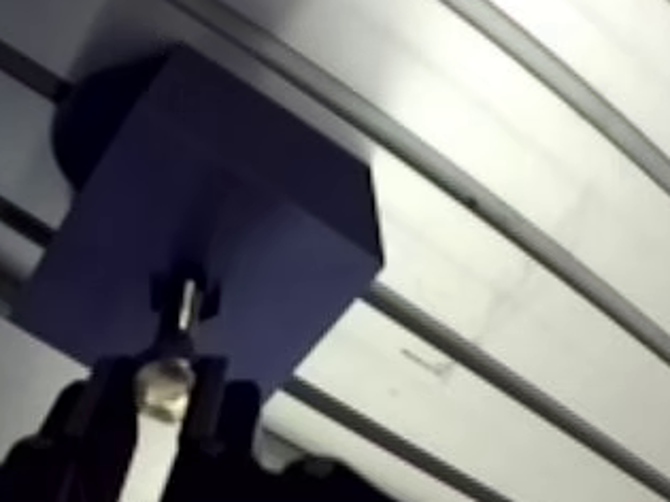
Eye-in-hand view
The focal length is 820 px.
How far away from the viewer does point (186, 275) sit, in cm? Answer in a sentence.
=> Looking through the camera, point (186, 275) is about 20.4cm away.
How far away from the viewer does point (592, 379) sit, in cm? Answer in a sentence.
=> Looking through the camera, point (592, 379) is about 30.8cm away.
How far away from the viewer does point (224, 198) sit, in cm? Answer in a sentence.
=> Looking through the camera, point (224, 198) is about 19.7cm away.
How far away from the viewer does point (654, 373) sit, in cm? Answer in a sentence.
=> Looking through the camera, point (654, 373) is about 30.7cm away.
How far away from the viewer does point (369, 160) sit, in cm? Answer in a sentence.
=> Looking through the camera, point (369, 160) is about 26.7cm away.
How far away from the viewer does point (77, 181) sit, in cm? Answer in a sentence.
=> Looking through the camera, point (77, 181) is about 25.4cm away.
